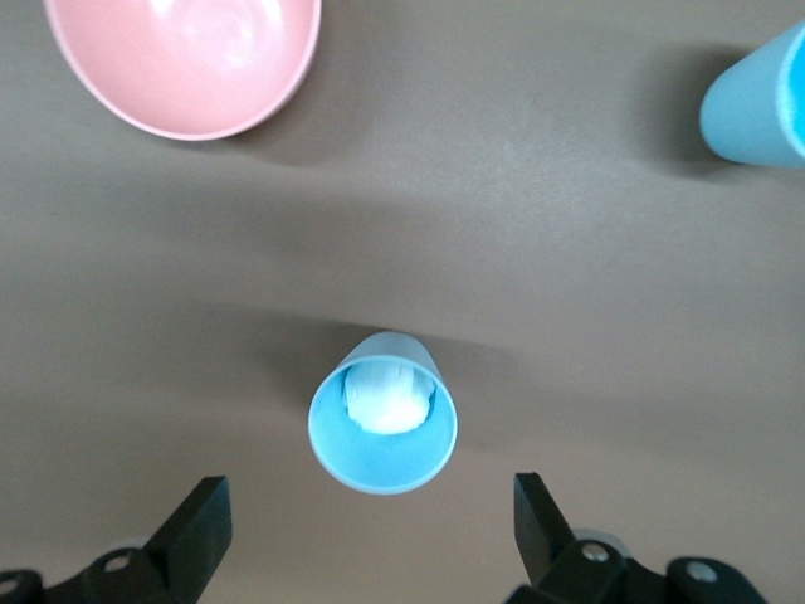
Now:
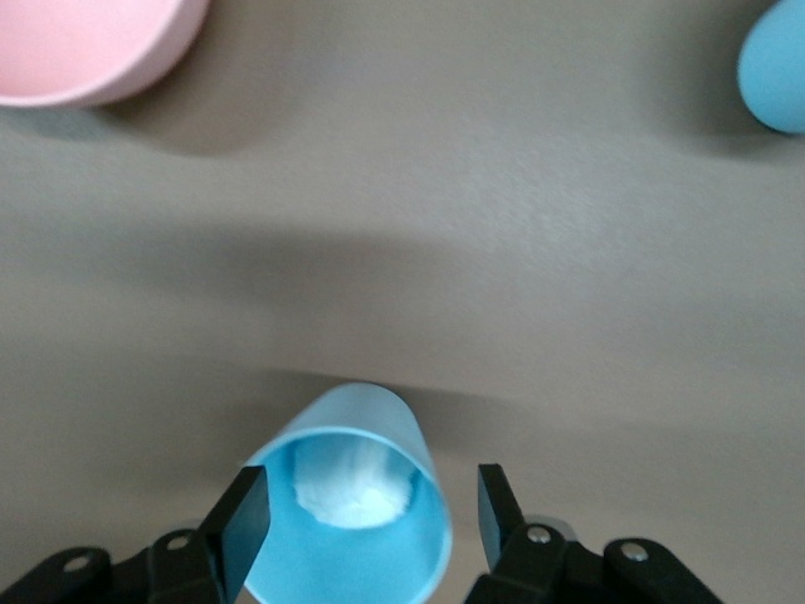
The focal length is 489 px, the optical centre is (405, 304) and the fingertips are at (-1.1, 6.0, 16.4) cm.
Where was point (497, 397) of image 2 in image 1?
[501, 347]
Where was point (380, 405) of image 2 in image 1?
[413, 347]
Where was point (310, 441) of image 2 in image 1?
[359, 367]
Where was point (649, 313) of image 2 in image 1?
[625, 293]
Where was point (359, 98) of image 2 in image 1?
[412, 123]
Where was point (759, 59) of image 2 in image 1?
[717, 106]
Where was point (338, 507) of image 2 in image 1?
[378, 418]
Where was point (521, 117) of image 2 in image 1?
[534, 141]
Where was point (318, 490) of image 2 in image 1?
[364, 405]
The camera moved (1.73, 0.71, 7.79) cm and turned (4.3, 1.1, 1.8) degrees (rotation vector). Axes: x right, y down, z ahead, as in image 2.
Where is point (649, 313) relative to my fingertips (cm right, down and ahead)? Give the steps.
Same point in image 1: (625, 293)
Lens distortion: small
Without the rotation = (625, 293) rotated by (-4.3, -1.1, -1.8) degrees = (614, 323)
Disparity in x = 614 − 649 = -35 px
Pixels from centre = 614 − 405 = 209 px
Depth = (focal length × move right − pixels from centre × move ahead) ÷ disparity = (489 × 1.73 − 209 × 7.79) ÷ (-35) = (845.97 − 1628.11) ÷ (-35) = -782.14 ÷ (-35) = 22.3 cm
Right of the camera ≈ 11.2 cm
Down from the camera ≈ 0.5 cm
From the fingertips = (right, down, depth) − fingertips = (11.2, 0.5, 22.3) − (-1.1, 6.0, 16.4) = (12.3, -5.5, 5.9) cm
Between the fingers? no
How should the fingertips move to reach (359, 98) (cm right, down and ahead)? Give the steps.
Same point in image 1: (412, 123)
Lens distortion: small
Without the rotation = (412, 123) rotated by (-4.3, -1.1, -1.8) degrees = (398, 164)
Disparity in y = 164 − 98 = 66 px
Pixels from centre = 164 − 304 = -140 px
Depth = (focal length × move down − pixels from centre × move ahead) ÷ disparity = (489 × 0.71 − (-140) × 7.79) ÷ 66 = (347.19 − (-1090.6)) ÷ 66 = 1437.79 ÷ 66 = 21.8 cm
Right of the camera = (x − centre x) × depth ÷ focal length = (359 − 405) × 21.8 ÷ 489 = -2.1 cm
Down from the camera = (y − centre y) × depth ÷ focal length = (98 − 304) × 21.8 ÷ 489 = -9.2 cm
From the fingertips = (right, down, depth) − fingertips = (-2.1, -9.2, 21.8) − (-1.1, 6.0, 16.4) = (-1.0, -15.2, 5.4) cm
Between the fingers? no
